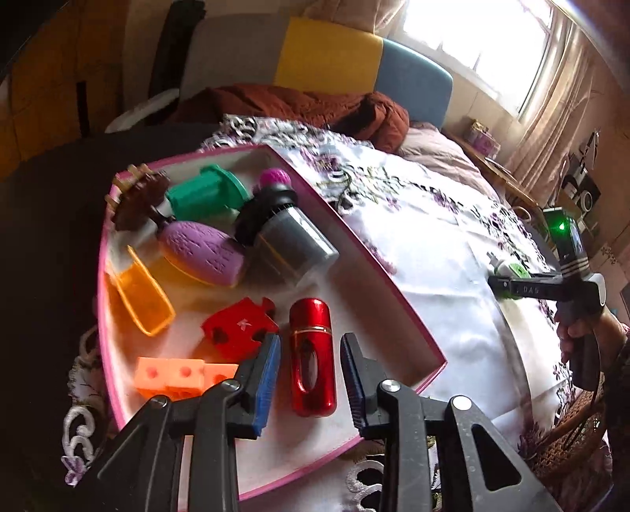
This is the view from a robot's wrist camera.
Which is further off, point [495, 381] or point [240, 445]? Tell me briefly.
Point [495, 381].
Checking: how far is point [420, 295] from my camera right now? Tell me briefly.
Around 0.210 metres.
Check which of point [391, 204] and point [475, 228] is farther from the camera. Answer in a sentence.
Point [475, 228] is the farther one.
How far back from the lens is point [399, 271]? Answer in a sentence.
Its depth is about 0.221 metres.
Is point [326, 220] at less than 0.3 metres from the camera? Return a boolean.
True
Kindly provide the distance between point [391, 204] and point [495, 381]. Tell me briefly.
approx 0.249 metres
